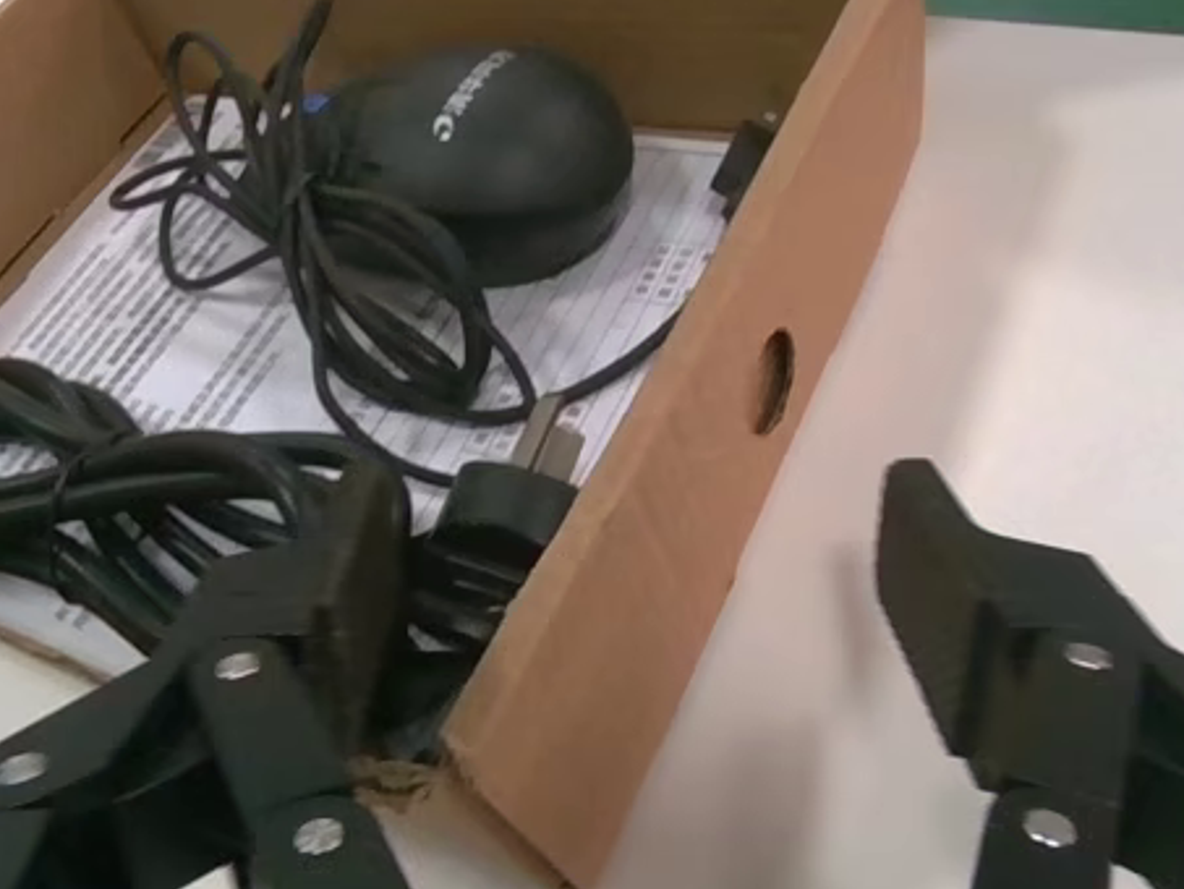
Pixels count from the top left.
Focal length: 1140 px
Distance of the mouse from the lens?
about 23.6 cm
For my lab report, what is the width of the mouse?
about 5.1 cm
